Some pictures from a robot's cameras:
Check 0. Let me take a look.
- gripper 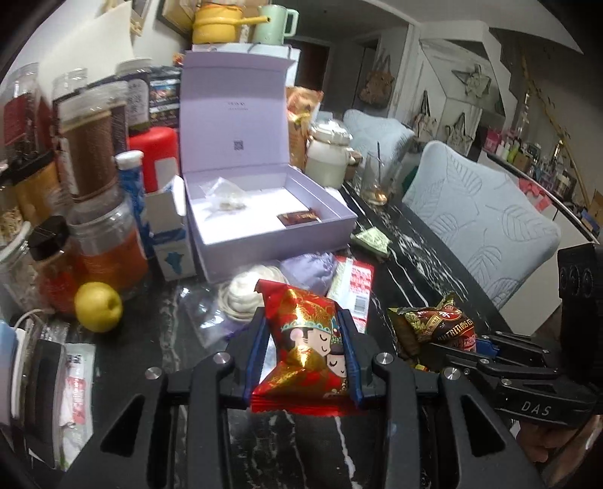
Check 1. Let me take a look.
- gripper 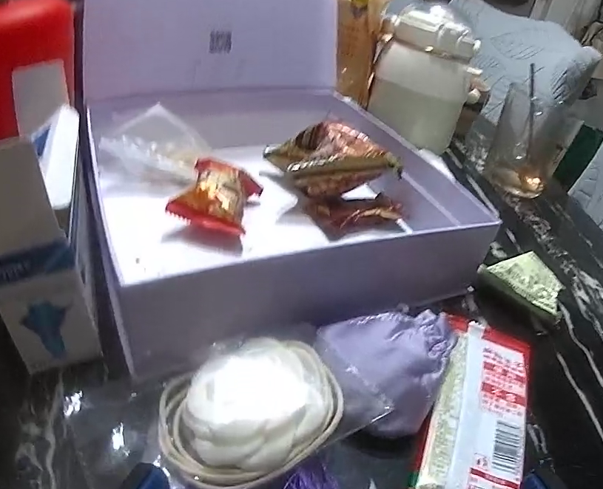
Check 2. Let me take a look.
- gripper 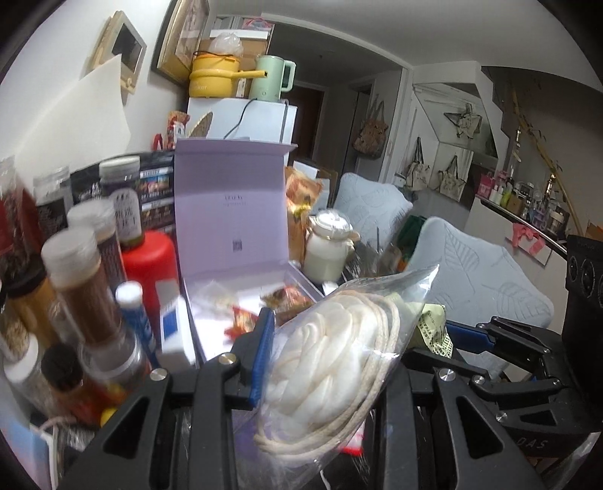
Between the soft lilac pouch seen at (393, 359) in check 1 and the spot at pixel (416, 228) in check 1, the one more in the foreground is the soft lilac pouch seen at (393, 359) in check 1.
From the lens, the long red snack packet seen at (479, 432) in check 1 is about 19 cm away.
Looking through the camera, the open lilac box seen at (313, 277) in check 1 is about 21 cm away.
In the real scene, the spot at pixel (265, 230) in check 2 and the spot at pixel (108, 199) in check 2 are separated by 30 cm, point to point.
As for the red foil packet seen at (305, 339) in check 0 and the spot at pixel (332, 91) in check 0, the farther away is the spot at pixel (332, 91) in check 0.
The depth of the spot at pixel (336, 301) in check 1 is 23 cm.
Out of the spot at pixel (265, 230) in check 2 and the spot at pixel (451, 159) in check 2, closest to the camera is the spot at pixel (265, 230) in check 2.
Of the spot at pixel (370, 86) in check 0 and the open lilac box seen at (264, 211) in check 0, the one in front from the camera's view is the open lilac box seen at (264, 211) in check 0.
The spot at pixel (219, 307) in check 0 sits 23 cm from the camera.
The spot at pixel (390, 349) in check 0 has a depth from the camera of 23 cm.
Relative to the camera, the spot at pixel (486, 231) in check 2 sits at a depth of 134 cm.
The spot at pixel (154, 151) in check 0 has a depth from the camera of 24 cm.
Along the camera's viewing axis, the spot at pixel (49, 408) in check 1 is 18 cm out.
